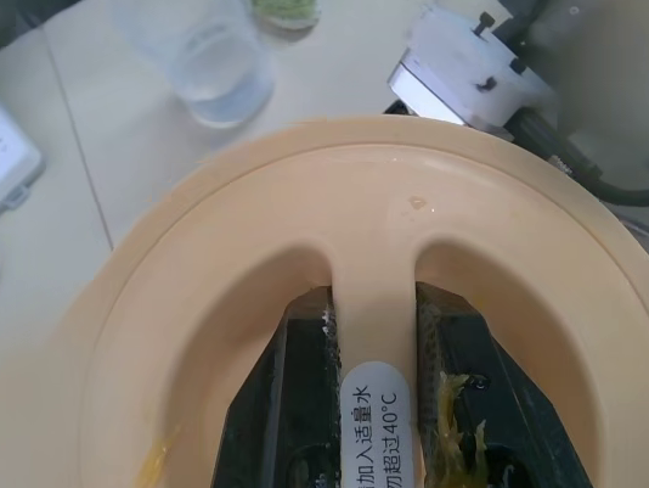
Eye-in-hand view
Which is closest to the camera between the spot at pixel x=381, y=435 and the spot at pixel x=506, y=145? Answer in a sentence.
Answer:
The nearer one is the spot at pixel x=381, y=435.
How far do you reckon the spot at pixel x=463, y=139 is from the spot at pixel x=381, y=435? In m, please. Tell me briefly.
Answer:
Approximately 0.065 m.
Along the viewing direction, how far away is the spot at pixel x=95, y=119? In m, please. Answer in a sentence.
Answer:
It's about 0.446 m away.
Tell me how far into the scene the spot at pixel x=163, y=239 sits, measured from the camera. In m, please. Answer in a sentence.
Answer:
It's roughly 0.103 m from the lens.
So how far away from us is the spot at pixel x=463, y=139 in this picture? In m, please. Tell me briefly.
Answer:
Roughly 0.107 m from the viewpoint.
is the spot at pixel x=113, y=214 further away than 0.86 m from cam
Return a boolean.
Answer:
False
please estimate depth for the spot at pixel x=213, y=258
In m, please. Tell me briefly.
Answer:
Around 0.099 m.
